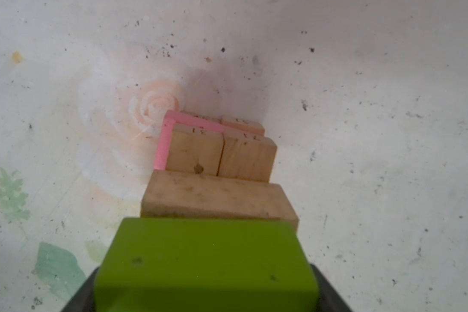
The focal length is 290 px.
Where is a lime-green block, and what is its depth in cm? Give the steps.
Position in the image: (205, 288)
Opposite edges: (94, 288), (317, 288)
Size in the image = 317 − 94 = 223 px
Physical size ≈ 6.0 cm
Depth = focal length × physical size / size in the image = 290 × 6.0 / 223 = 7.8 cm
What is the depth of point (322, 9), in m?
0.16
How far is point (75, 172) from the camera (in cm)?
18.3
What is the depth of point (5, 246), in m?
0.19
